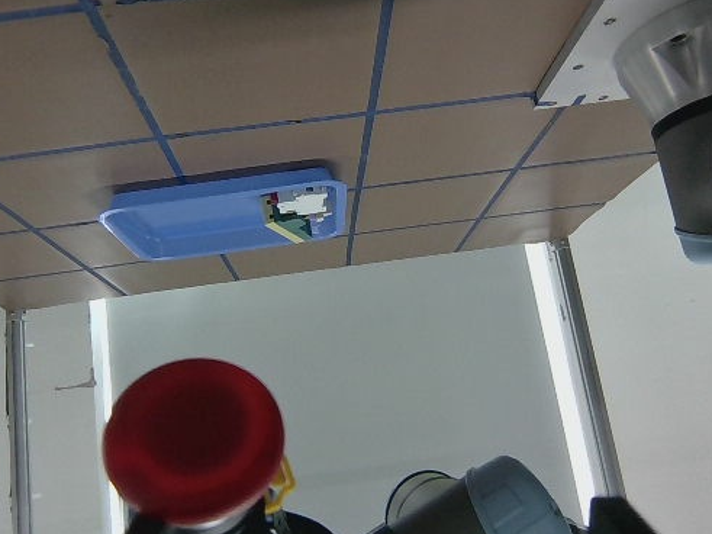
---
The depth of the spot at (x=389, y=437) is 2.55 meters.
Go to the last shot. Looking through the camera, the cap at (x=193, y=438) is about 0.15 meters away.
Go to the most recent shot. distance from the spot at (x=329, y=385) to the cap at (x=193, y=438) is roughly 2.46 meters
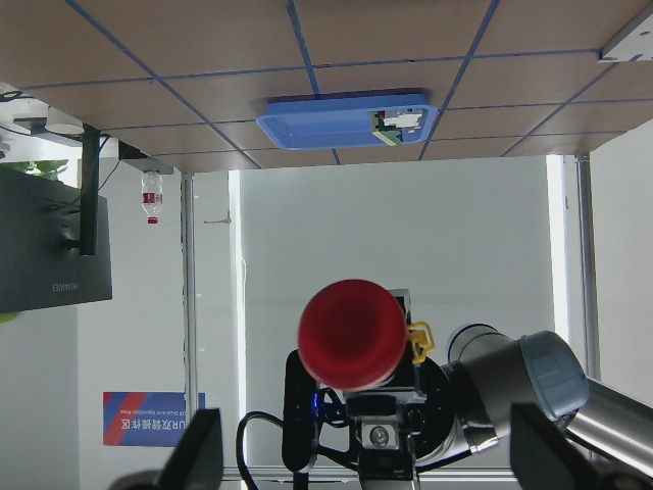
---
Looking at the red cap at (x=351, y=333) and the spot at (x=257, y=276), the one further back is the spot at (x=257, y=276).
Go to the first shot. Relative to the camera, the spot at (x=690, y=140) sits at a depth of 0.63 meters.
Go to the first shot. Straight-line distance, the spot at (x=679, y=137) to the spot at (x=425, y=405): 2.04 meters.
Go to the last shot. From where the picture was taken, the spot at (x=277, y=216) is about 2.66 meters away.
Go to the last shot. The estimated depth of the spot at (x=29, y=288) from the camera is 1.07 meters.
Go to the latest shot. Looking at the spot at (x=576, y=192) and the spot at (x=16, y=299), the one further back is the spot at (x=576, y=192).
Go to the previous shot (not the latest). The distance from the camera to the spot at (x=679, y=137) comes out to 0.64 meters.
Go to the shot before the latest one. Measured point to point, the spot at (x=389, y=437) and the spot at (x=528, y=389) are 0.56 meters apart.
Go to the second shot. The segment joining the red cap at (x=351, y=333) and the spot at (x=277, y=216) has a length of 2.48 meters.
